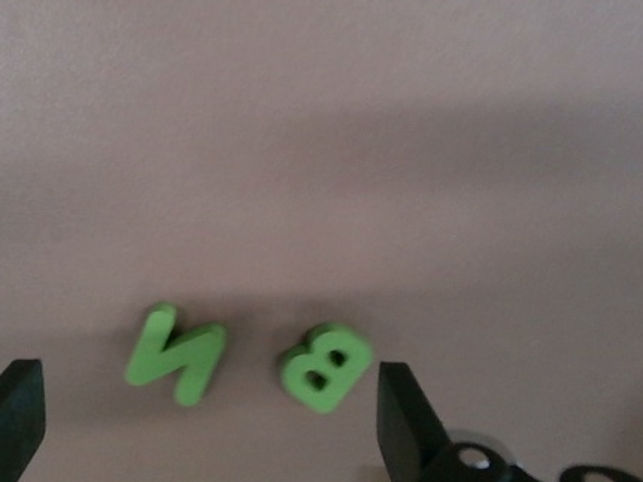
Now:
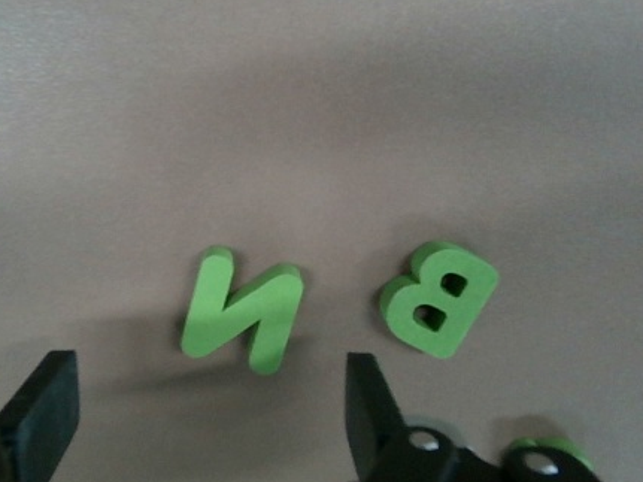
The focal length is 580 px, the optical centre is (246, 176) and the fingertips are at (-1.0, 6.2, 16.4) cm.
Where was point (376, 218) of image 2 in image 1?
[287, 299]
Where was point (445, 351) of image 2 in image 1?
[324, 408]
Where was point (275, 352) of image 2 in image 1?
[195, 391]
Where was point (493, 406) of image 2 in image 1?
[359, 456]
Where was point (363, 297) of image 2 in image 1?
[268, 359]
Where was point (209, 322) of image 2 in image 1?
[149, 359]
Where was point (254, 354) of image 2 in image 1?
[179, 390]
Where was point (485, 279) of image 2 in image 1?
[362, 358]
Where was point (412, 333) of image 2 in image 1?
[301, 391]
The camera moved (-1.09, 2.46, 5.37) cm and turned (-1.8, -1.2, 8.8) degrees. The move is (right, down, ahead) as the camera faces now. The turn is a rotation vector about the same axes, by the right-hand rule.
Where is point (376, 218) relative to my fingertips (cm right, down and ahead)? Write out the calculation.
In image 1: (287, 299)
Lens distortion: small
Corrected for the turn = (287, 299) rotated by (1.8, 1.2, -8.8) degrees = (316, 272)
Parallax in x = 316 - 376 = -60 px
Pixels from centre = 316 - 246 = 70 px
Depth = (focal length * move right - pixels from centre * move ahead) / parallax = (580 * (-1.09) - 70 * 5.37) / (-60) = (-632.2 - 375.9) / (-60) = -1008.1 / (-60) = 16.8 cm
Right of the camera = (x - centre x) * depth / focal length = (376 - 246) * 16.8 / 580 = 3.8 cm
Down from the camera = (y - centre y) * depth / focal length = (218 - 176) * 16.8 / 580 = 1.2 cm
Offset = (right, down, depth) - fingertips = (3.8, 1.2, 16.8) - (-1.0, 6.2, 16.4) = (4.8, -5.0, 0.4) cm
Would the fingertips close on that exact spot? no
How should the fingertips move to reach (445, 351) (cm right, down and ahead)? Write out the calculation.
In image 1: (324, 408)
Lens distortion: small
Corrected for the turn = (324, 408) rotated by (1.8, 1.2, -8.8) degrees = (368, 373)
Parallax in x = 368 - 445 = -77 px
Pixels from centre = 368 - 246 = 122 px
Depth = (focal length * move right - pixels from centre * move ahead) / parallax = (580 * (-1.09) - 122 * 5.37) / (-77) = (-632.2 - 655.14) / (-77) = -1287.34 / (-77) = 16.7 cm
Right of the camera = (x - centre x) * depth / focal length = (445 - 246) * 16.7 / 580 = 5.7 cm
Down from the camera = (y - centre y) * depth / focal length = (351 - 176) * 16.7 / 580 = 5.0 cm
Offset = (right, down, depth) - fingertips = (5.7, 5.0, 16.7) - (-1.0, 6.2, 16.4) = (6.7, -1.2, 0.3) cm
Would the fingertips close on that exact spot? no
